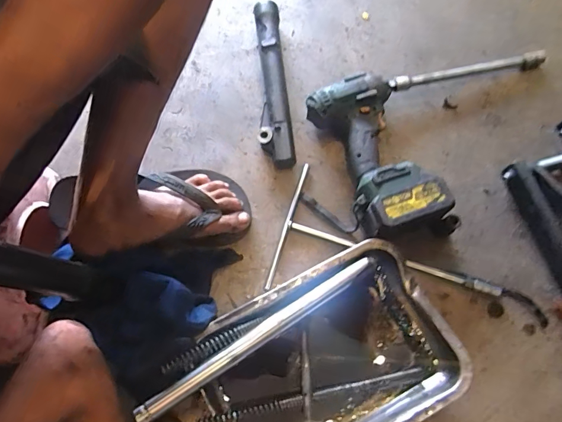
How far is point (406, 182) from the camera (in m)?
0.548
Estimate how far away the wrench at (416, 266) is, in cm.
55.8
